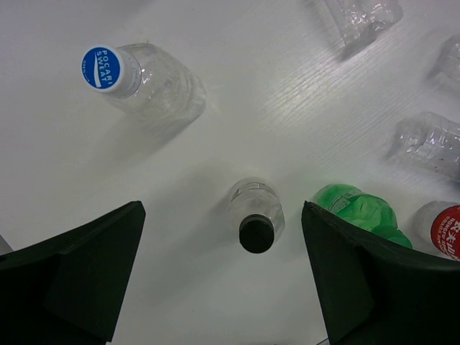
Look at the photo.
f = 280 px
Q1. aim check on the blue-capped bottle located at (138, 77), tolerance 1 inch
True or false?
A1. false

Q2. In the approach direction, what's the distance between the fingertips and the blue-capped bottle located at (138, 77)? No need to be exact.
A2. 3 inches along the approach axis.

Q3. Robot, how far are your fingertips from the green-labelled bottle located at (363, 210)? No need to be exact.
A3. Roughly 7 inches.

